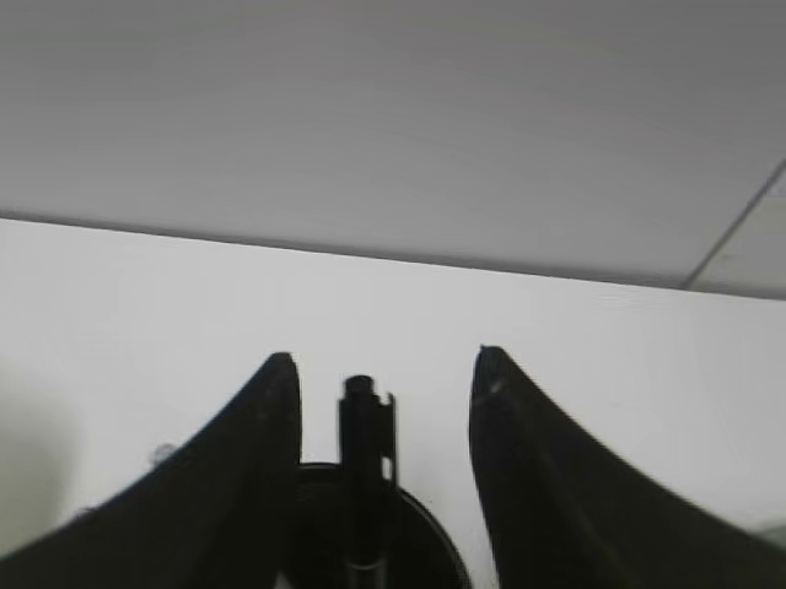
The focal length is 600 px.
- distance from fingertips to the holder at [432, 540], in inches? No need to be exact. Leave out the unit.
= 2
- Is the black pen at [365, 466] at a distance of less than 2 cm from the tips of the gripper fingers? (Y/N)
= N
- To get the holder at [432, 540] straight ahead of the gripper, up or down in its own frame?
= down
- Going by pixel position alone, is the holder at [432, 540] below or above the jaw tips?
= below
